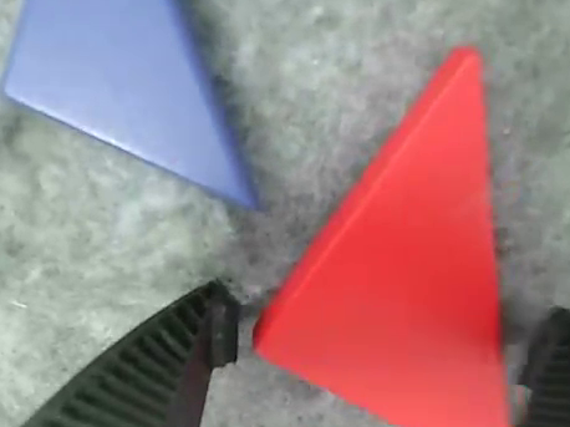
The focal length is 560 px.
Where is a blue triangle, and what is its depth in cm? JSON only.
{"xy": [120, 56], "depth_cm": 9.1}
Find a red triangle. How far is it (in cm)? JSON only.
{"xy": [418, 268], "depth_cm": 10.5}
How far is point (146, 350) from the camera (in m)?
0.098
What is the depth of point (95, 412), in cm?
8.4
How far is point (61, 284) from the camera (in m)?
0.116
